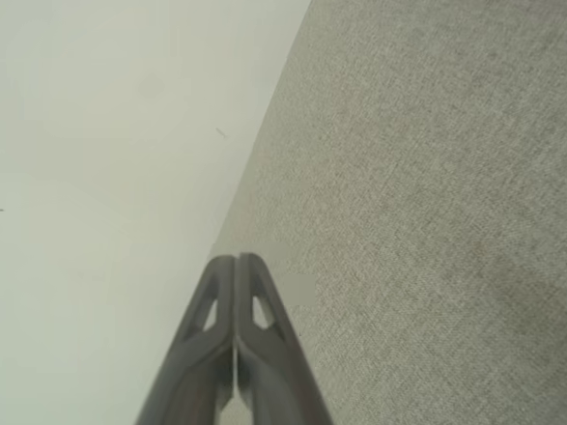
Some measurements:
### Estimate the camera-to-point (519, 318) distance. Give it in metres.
approximately 0.154 meters

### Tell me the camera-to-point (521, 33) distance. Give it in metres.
approximately 0.189 meters

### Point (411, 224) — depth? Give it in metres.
approximately 0.214 meters

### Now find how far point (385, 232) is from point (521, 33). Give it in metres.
approximately 0.094 meters

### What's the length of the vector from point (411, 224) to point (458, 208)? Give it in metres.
approximately 0.027 meters

